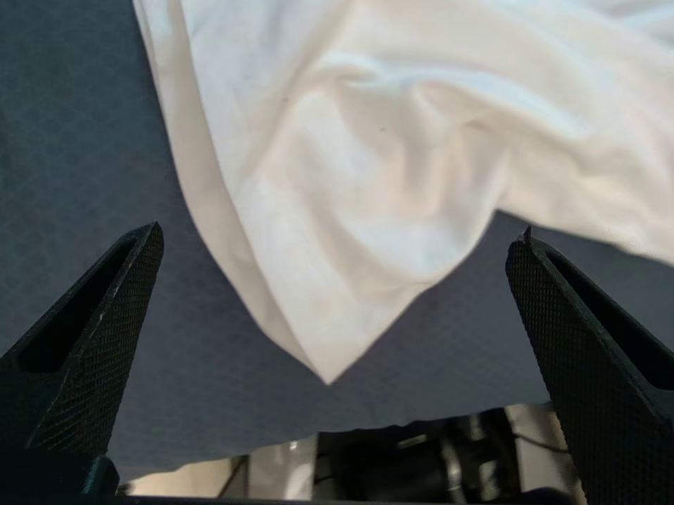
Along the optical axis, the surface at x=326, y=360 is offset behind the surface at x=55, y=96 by 1.8 in.
